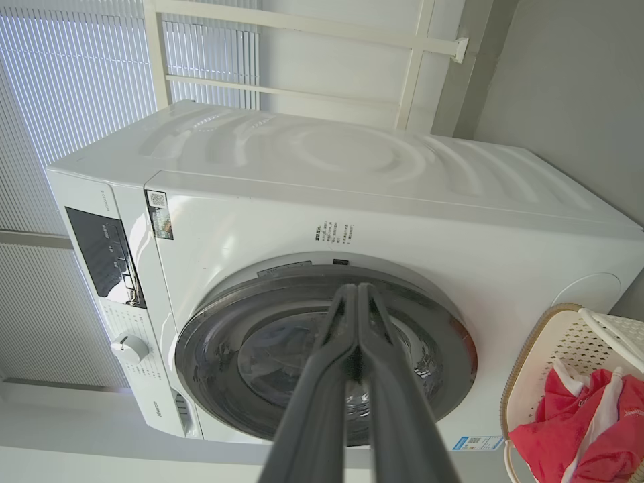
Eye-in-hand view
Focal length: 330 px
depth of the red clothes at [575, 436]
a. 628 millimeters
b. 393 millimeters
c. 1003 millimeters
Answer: b. 393 millimeters
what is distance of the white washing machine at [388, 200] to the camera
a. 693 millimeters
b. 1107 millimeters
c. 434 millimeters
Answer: c. 434 millimeters
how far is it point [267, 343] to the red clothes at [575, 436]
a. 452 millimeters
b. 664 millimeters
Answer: a. 452 millimeters
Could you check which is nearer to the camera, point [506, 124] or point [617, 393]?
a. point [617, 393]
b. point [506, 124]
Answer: a. point [617, 393]
